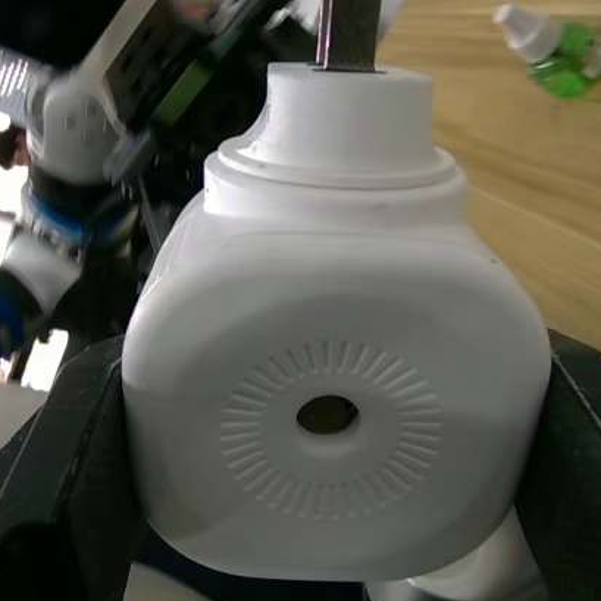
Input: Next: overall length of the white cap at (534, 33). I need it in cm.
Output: 4.7 centimeters.
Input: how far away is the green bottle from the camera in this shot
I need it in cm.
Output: 37.3 centimeters.
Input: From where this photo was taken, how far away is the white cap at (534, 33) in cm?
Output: 36.2 centimeters.
